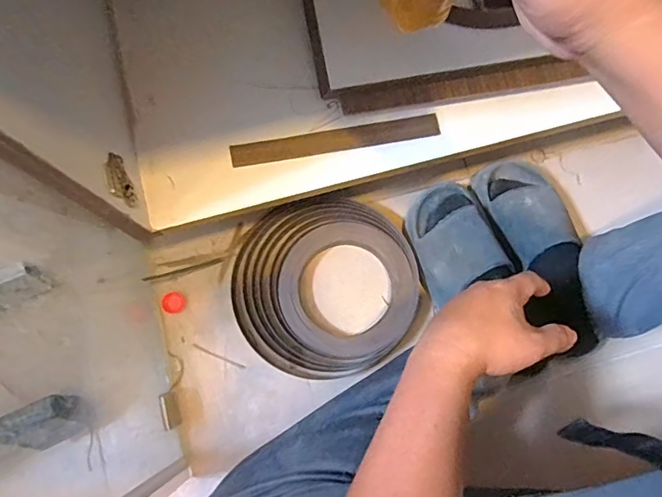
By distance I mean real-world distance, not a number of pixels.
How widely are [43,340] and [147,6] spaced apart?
47.2cm

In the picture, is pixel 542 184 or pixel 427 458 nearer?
pixel 427 458

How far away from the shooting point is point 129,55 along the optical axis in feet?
1.973

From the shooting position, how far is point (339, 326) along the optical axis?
673 millimetres

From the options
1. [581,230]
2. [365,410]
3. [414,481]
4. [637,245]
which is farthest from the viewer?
[581,230]

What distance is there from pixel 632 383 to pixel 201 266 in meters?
0.628

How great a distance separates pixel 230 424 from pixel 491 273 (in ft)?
1.284

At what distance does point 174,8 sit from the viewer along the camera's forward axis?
2.040ft

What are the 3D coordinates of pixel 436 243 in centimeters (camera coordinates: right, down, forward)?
(14.0, -0.7, 64.4)

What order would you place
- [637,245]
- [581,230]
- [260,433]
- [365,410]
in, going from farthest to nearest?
1. [581,230]
2. [260,433]
3. [637,245]
4. [365,410]

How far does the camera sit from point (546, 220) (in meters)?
0.631

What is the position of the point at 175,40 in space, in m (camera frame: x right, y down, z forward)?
(-0.194, -0.260, 0.616)

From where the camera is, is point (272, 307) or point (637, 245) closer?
point (637, 245)

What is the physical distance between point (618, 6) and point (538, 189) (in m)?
0.460

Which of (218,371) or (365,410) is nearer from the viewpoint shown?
(365,410)

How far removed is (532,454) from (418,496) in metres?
0.389

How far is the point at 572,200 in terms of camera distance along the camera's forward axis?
0.718 meters

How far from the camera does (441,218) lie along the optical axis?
652 mm

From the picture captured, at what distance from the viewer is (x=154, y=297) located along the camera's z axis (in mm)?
680

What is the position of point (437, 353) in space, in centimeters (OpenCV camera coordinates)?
(8.1, 7.9, 36.8)

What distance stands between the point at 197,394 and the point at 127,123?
0.359 meters

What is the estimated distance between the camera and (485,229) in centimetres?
61.4

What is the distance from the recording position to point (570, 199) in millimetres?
719
